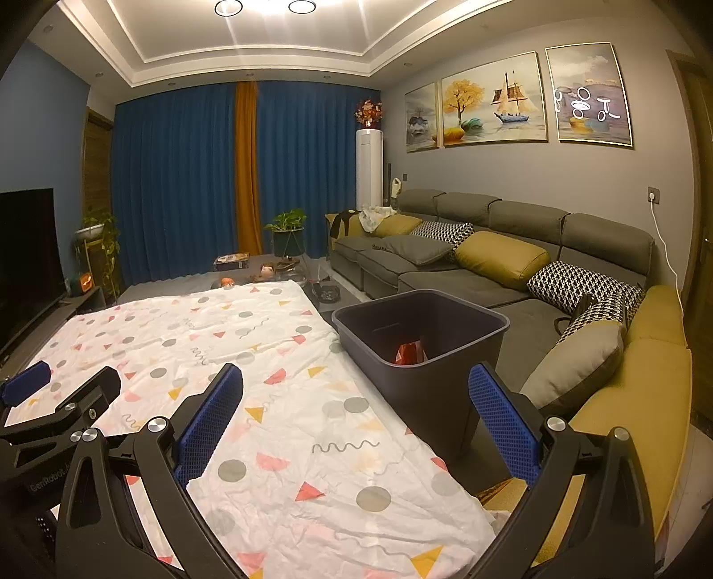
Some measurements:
**Question:** Out of the spot at <132, 349> and the spot at <255, 291>, which is closer in? Answer in a sentence.
**Answer:** In the comparison between the spot at <132, 349> and the spot at <255, 291>, the closer to the camera is the spot at <132, 349>.

**Question:** Out of the spot at <244, 133> and the spot at <548, 192>, which is closer in? Answer in a sentence.
**Answer:** In the comparison between the spot at <244, 133> and the spot at <548, 192>, the closer to the camera is the spot at <548, 192>.

**Question:** Out of the spot at <312, 318> and the spot at <315, 173>, which is closer in? Answer in a sentence.
**Answer:** In the comparison between the spot at <312, 318> and the spot at <315, 173>, the closer to the camera is the spot at <312, 318>.

**Question:** Give me the depth of the spot at <349, 244>. Answer in a sentence.
**Answer:** The estimated depth of the spot at <349, 244> from the camera is 2.46 m.

